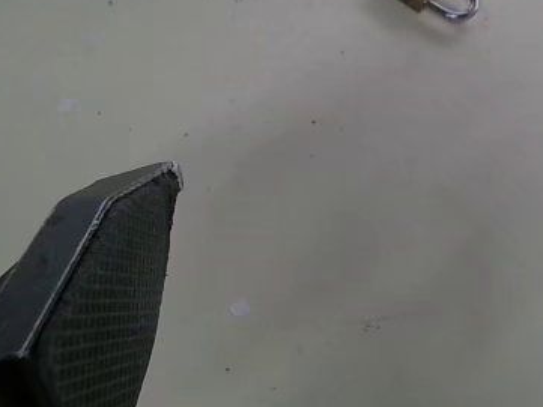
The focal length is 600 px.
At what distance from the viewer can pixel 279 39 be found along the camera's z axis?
0.20 metres

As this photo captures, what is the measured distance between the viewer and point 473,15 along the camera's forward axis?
201mm

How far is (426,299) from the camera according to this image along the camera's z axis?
13.9cm

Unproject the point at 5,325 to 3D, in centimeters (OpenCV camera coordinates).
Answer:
(-2.6, 1.2, 6.3)

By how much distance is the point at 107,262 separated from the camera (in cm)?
7.5

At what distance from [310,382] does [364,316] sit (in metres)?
0.02

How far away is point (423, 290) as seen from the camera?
0.462ft

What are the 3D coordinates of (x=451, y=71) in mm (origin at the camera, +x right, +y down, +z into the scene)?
(60, -44, 191)

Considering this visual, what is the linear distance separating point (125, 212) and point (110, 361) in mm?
19

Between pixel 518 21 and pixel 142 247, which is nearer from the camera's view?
pixel 142 247

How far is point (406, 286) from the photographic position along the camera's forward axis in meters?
0.14

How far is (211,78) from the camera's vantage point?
0.641 feet

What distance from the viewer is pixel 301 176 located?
0.565ft

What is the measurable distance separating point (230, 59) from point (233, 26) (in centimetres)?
1.5

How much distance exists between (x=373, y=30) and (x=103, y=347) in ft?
0.52

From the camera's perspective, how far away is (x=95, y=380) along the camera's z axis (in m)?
0.07

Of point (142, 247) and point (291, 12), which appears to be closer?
point (142, 247)

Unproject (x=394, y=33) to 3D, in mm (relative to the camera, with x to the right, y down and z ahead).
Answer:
(43, -59, 200)

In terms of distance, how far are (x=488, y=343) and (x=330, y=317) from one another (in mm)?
35

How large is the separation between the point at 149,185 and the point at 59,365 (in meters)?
0.03
